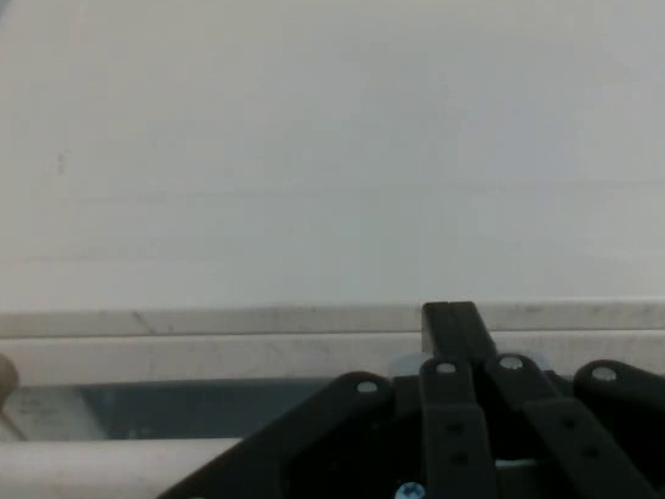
(1) How far away does pixel 362,136 sit from the point where this was shot, in inches? Roughly is fine. Just the number.
Solution: 12
(2) For my depth test, please say which of pixel 221,102 and pixel 78,453 is the farther object.
Solution: pixel 221,102
(3) Could you estimate how far pixel 592,302 is from the camera, in inches? Roughly is fine. Just the number.
Solution: 10
(4) Depth to pixel 134,6, please. Give it in inches. Roughly is fine. Just the number.
Solution: 14
(5) Give the depth of pixel 416,3 relative to the camera. Give it in inches. Roughly is fine. Just the number.
Solution: 14
(6) Camera-to-pixel 587,111 range, in inches? Roughly is fine. Just the number.
Solution: 12
(7) Estimate the distance that separates pixel 78,453 and pixel 221,102. Give it in inches. Roughly is fine. Just the number.
Solution: 6
